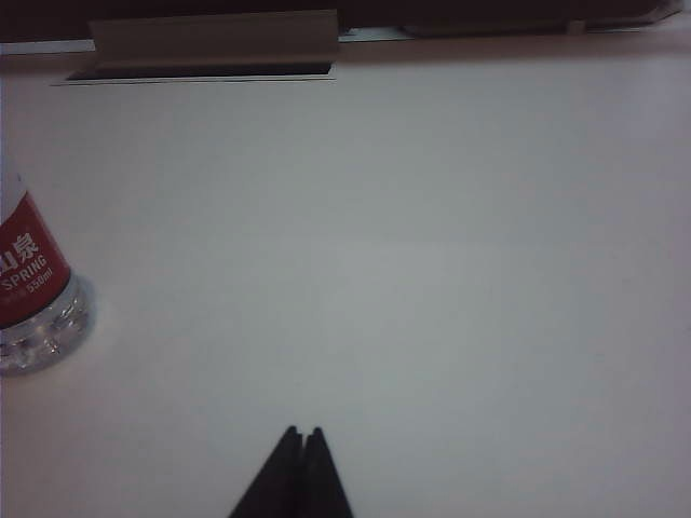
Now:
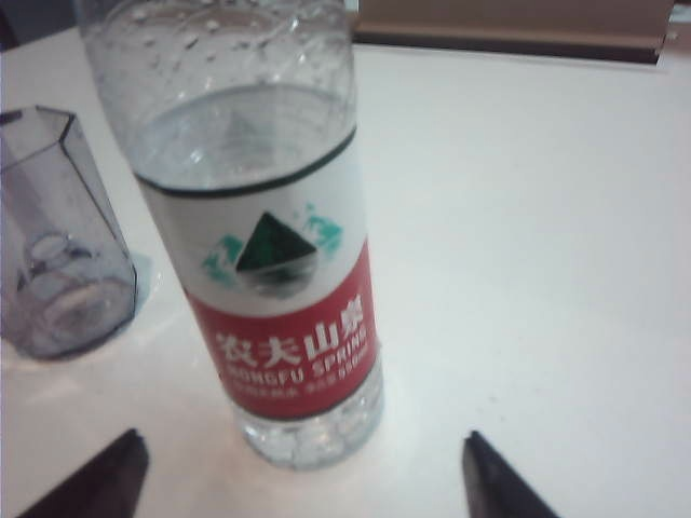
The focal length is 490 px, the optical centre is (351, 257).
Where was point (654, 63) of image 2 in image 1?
[328, 73]
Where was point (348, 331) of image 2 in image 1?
[24, 257]
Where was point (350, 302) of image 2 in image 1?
[19, 237]
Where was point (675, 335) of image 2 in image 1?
[291, 239]
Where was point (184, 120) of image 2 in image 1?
out of view
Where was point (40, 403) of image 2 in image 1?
out of view
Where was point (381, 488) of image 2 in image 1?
[90, 366]
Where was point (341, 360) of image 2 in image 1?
[26, 278]
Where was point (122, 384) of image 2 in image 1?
out of view
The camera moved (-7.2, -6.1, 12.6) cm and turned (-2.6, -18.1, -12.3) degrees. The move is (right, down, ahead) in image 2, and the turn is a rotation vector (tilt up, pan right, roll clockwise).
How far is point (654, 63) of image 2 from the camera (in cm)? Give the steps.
Match in image 1: (328, 73)
Lens distortion: small
Corrected for the turn = (328, 73) rotated by (2.6, 18.1, 12.3) degrees = (532, 54)
Parallax in x = 532 - 654 = -122 px
Pixels from centre = 532 - 351 = 181 px
Depth = (focal length · move right - pixels from centre · move ahead) / parallax = (490 · (-7.2) - 181 · 12.6) / (-122) = (-3528 - 2280.6) / (-122) = -5808.6 / (-122) = 47.6 cm
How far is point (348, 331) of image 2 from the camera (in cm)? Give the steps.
Match in image 1: (24, 257)
Lens distortion: small
Corrected for the turn = (24, 257) rotated by (2.6, 18.1, 12.3) degrees = (221, 191)
Parallax in y = 191 - 331 = -140 px
Pixels from centre = 191 - 257 = -66 px
Depth = (focal length · move down - pixels from centre · move ahead) / parallax = (490 · (-6.1) - (-66) · 12.6) / (-140) = (-2989 - (-831.6)) / (-140) = -2157.4 / (-140) = 15.4 cm
